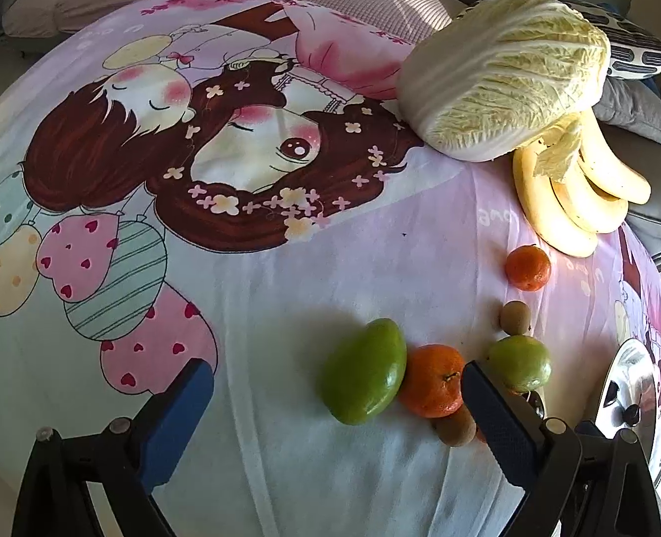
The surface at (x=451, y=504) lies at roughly 5.3 in from the camera.
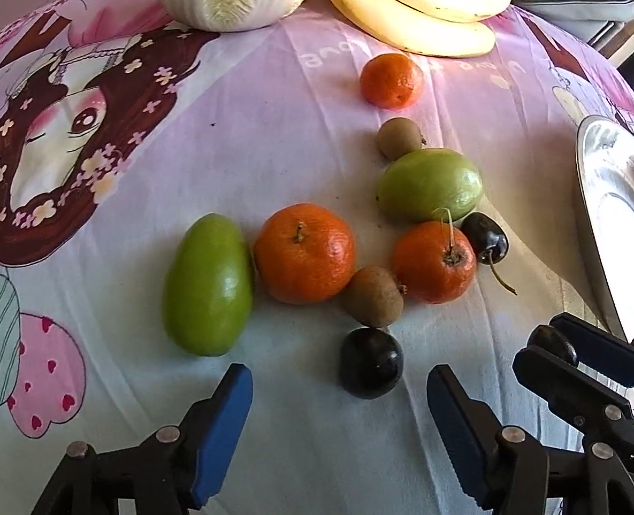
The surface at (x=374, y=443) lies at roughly 4.9 in from the camera.
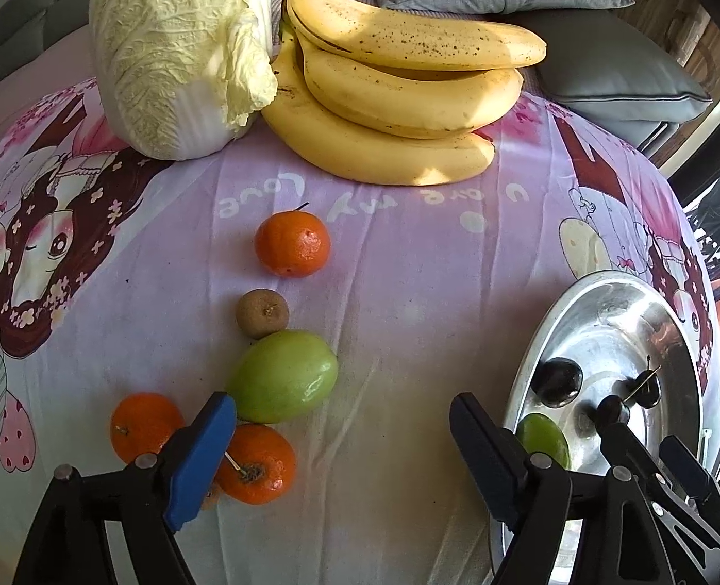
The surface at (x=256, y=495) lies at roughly 4.1 in from the camera.
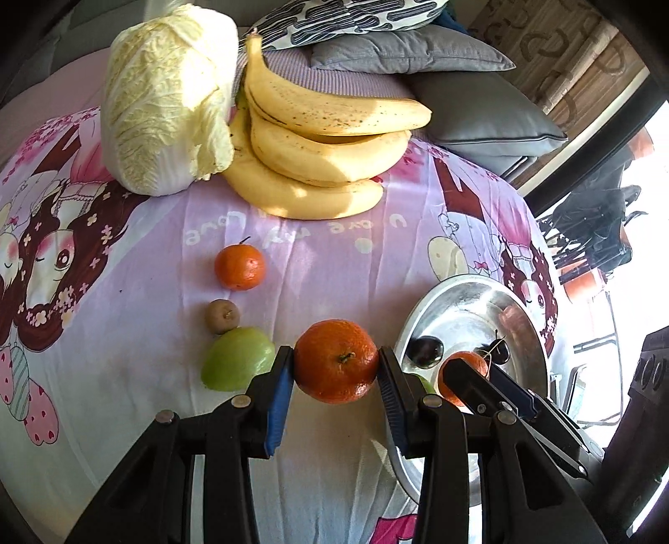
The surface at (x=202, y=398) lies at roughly 6.0 in from the camera.
